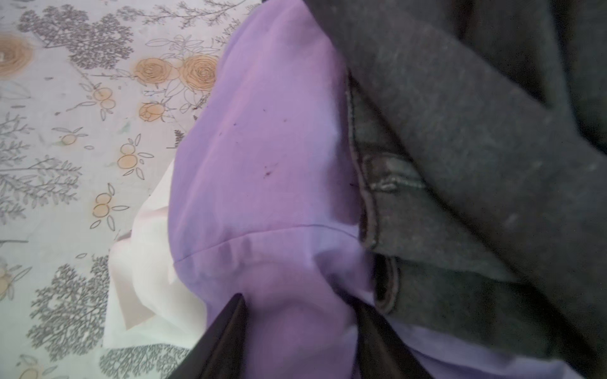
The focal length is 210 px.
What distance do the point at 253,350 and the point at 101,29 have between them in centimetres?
27.2

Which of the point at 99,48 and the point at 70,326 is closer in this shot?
the point at 70,326

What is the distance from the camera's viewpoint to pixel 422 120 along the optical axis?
0.062 metres

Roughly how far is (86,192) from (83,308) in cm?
7.2

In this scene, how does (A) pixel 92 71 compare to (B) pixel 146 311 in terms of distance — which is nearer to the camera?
(B) pixel 146 311

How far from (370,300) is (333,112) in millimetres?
65

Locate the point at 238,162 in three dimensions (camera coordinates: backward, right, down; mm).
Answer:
(-87, -25, -9)

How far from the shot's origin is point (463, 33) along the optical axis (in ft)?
0.240

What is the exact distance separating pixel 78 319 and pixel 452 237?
20.3 cm

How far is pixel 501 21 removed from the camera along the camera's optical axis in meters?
0.067

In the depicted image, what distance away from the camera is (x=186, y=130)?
179 mm

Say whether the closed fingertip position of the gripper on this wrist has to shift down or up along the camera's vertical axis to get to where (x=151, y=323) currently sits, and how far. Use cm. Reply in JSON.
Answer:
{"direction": "down", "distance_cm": 2.8}

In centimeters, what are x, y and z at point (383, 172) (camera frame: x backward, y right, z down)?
(-6.7, 2.7, -0.4)

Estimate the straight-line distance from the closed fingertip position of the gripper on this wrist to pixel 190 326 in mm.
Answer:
71

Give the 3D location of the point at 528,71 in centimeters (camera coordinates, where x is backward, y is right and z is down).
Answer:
(-6.2, 6.7, -3.1)

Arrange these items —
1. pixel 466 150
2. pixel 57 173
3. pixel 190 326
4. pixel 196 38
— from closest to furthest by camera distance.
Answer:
pixel 466 150
pixel 190 326
pixel 57 173
pixel 196 38

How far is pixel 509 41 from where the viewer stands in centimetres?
6.5

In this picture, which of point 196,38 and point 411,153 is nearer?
point 411,153

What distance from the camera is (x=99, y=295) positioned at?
135 millimetres

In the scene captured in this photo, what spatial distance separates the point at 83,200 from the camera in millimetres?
149

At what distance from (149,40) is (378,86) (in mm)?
232

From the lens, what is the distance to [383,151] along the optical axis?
70 millimetres

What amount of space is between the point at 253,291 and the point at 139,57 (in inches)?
8.78

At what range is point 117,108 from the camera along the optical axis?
0.567 ft

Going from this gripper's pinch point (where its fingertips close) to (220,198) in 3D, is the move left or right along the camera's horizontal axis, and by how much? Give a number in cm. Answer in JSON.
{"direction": "left", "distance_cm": 3.1}

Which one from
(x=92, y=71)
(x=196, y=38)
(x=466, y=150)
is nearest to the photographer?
(x=466, y=150)

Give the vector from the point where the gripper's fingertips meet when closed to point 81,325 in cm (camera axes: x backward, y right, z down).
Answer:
(-3.5, -13.2, 3.0)
